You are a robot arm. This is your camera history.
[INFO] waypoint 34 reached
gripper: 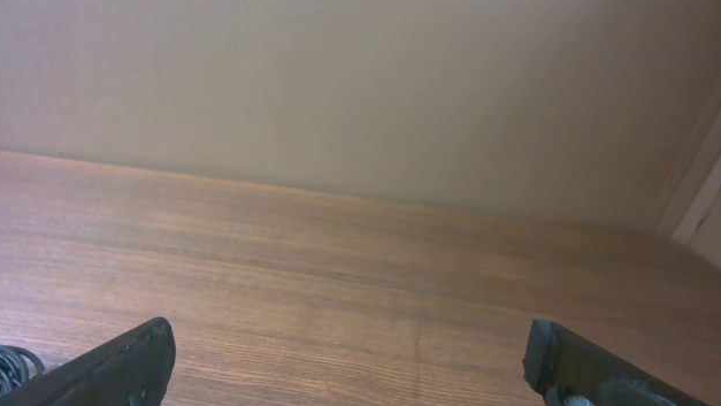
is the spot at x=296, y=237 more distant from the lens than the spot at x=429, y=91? No.
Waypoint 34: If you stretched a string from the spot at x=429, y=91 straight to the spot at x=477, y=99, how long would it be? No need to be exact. 0.08 meters.
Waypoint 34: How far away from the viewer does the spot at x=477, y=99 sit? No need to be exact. 0.58 meters.
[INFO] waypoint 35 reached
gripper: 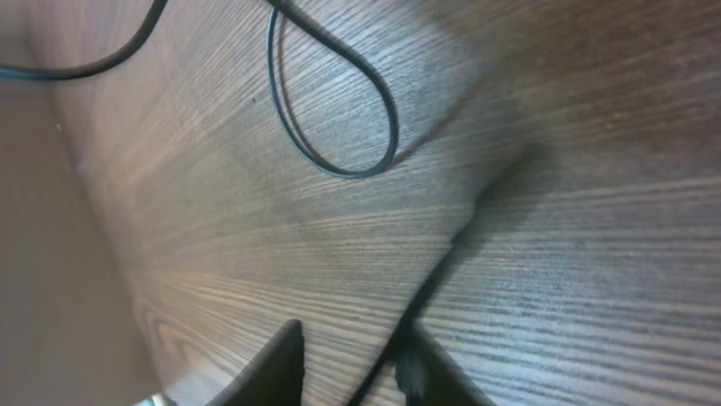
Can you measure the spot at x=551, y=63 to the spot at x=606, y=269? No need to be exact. 0.06 meters.
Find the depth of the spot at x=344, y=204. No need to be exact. 0.19 meters.
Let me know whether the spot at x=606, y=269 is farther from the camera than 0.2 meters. No.
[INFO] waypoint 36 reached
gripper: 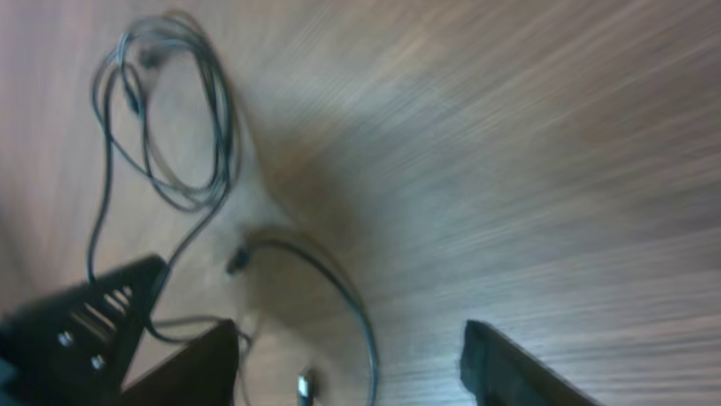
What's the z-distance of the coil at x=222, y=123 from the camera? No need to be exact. 0.23 meters.
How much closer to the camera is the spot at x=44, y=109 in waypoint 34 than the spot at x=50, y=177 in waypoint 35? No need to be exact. 0.10 meters.
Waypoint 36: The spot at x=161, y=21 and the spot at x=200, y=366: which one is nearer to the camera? The spot at x=200, y=366.
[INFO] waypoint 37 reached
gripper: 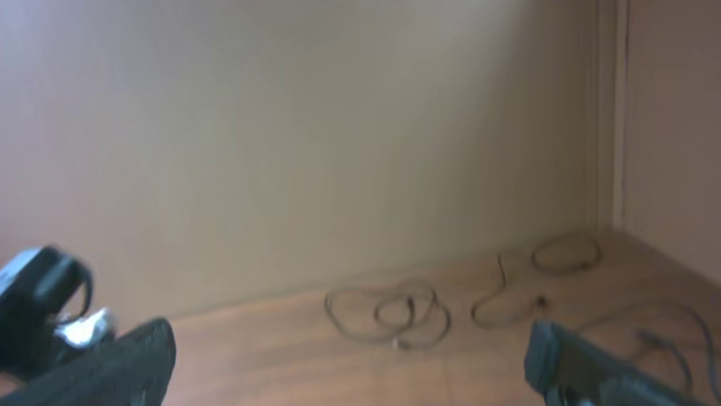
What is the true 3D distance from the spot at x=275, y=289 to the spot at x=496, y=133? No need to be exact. 0.62 meters.
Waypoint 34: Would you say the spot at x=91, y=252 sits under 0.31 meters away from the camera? No.
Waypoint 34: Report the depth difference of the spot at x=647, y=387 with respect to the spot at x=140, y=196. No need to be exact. -0.48 meters.
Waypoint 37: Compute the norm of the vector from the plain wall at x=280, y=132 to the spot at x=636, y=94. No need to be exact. 0.72 meters.
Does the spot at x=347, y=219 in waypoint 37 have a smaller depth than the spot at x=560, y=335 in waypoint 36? No.
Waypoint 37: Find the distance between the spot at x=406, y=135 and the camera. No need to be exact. 0.79 meters.
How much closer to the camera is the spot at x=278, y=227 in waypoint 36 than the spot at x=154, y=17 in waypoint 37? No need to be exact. 0.48 meters.
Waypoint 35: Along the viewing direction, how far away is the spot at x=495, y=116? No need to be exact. 0.12 meters.
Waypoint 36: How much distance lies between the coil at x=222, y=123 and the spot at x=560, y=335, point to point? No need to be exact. 0.21 meters.
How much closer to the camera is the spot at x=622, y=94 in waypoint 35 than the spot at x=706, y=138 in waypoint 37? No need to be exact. 0.51 meters.
